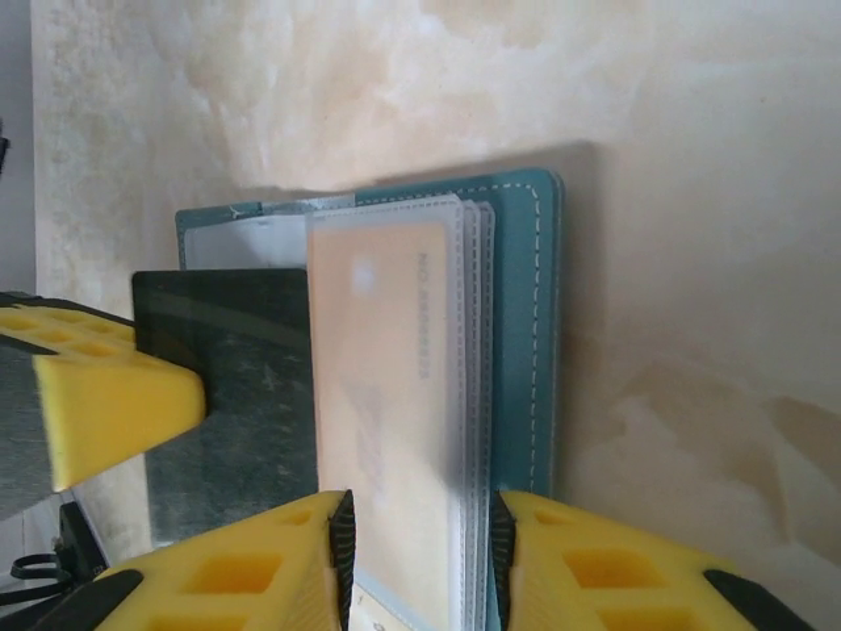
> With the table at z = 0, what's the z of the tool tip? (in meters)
0.023 metres.
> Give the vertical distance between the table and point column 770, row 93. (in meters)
0.000 metres.
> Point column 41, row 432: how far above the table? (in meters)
0.064 metres.
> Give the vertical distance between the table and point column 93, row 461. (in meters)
0.055 metres.
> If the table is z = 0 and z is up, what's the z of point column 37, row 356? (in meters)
0.064 metres.
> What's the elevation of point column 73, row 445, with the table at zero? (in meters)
0.058 metres.
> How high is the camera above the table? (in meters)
0.088 metres.
